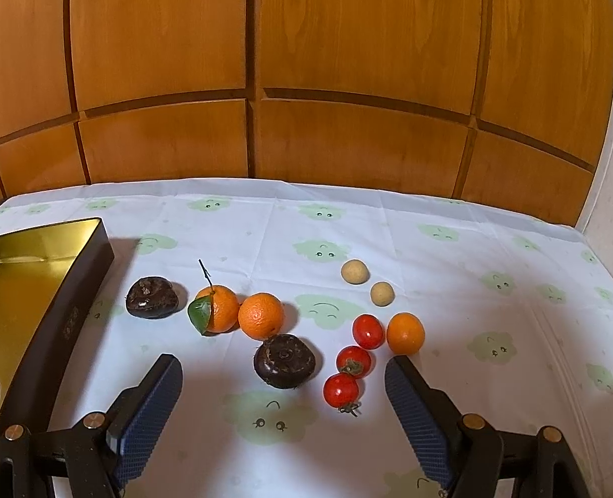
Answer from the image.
Find the depth of the bench at (x=489, y=373). A rough figure will do.
Answer:
23 centimeters
Give me the range from the camera to the spot at pixel (x=62, y=325). A rough figure will do.
Answer:
20 centimeters
Depth-wise, how much farther is the spot at pixel (x=519, y=266) than the spot at pixel (x=374, y=451)? A rough figure will do.
Answer:
20 centimeters
When you look at this photo, can you tell me which of the two, the spot at pixel (x=397, y=223) or the spot at pixel (x=479, y=316), is positioned farther away from the camera that took it?
Answer:
the spot at pixel (x=397, y=223)
In this image, is the spot at pixel (x=275, y=249) over 70 centimeters away from the camera? (yes/no)
Answer:
no
What's the camera's distance to the spot at pixel (x=213, y=81)? A rough figure will do.
Answer:
44 centimeters
Can you estimate how far the spot at pixel (x=374, y=451) is from the spot at pixel (x=519, y=266)? A rough figure will do.
Answer:
35 centimeters
